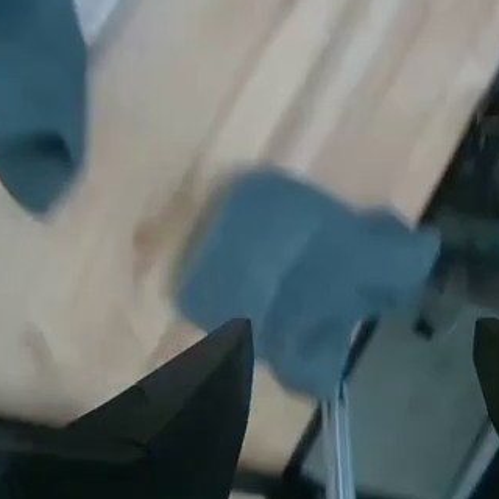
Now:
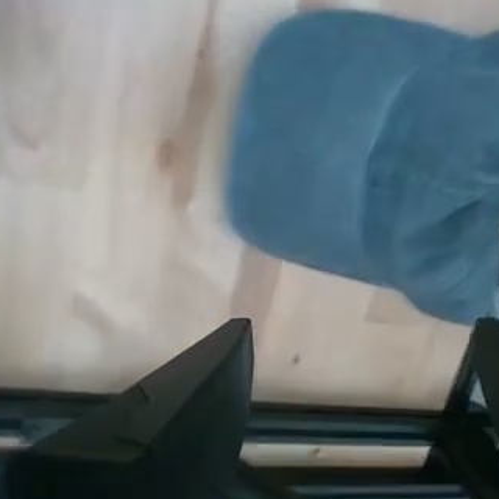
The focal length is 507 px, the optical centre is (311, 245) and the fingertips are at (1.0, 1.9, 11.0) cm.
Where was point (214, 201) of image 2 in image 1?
[162, 280]
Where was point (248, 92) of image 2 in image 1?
[214, 213]
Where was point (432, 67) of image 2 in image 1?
[332, 228]
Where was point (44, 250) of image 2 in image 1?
[18, 287]
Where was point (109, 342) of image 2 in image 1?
[41, 373]
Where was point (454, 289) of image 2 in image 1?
[313, 375]
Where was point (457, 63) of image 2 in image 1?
[347, 228]
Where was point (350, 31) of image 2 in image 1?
[289, 192]
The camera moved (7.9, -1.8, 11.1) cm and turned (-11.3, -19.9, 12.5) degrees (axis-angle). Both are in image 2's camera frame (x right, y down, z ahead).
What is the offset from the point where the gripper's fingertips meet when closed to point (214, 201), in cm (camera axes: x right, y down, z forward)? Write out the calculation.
In image 1: (162, 280)
Lens distortion: small
Without the rotation = (162, 280) rotated by (11.3, 19.9, -12.5) degrees = (341, 191)
Disparity in x = 341 - 214 = 127 px
Pixels from centre = 341 - 311 = 30 px
Depth = (focal length · move right - pixels from centre · move ahead) / disparity = (507 · 7.9 - 30 · 11.1) / 127 = (4005.3 - 333) / 127 = 3672.3 / 127 = 28.9 cm
Right of the camera = (x - centre x) · depth / focal length = (214 - 311) · 28.9 / 507 = -5.5 cm
Down from the camera = (y - centre y) · depth / focal length = (201 - 245) · 28.9 / 507 = -2.5 cm
From the fingertips = (right, down, depth) - fingertips = (-5.5, -2.5, 28.9) - (1.0, 1.9, 11.0) = (-6.5, -4.4, 17.9) cm
If I closed now, would that point be between the fingertips? no
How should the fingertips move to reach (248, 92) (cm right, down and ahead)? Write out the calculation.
In image 1: (214, 213)
Lens distortion: small
Without the rotation = (214, 213) rotated by (11.3, 19.9, -12.5) degrees = (375, 113)
Disparity in x = 375 - 248 = 127 px
Pixels from centre = 375 - 311 = 64 px
Depth = (focal length · move right - pixels from centre · move ahead) / disparity = (507 · 7.9 - 64 · 11.1) / 127 = (4005.3 - 710.4) / 127 = 3294.9 / 127 = 25.9 cm
Right of the camera = (x - centre x) · depth / focal length = (248 - 311) · 25.9 / 507 = -3.2 cm
Down from the camera = (y - centre y) · depth / focal length = (92 - 245) · 25.9 / 507 = -7.8 cm
From the fingertips = (right, down, depth) - fingertips = (-3.2, -7.8, 25.9) - (1.0, 1.9, 11.0) = (-4.2, -9.7, 14.9) cm
If I closed now, would that point be between the fingertips? no
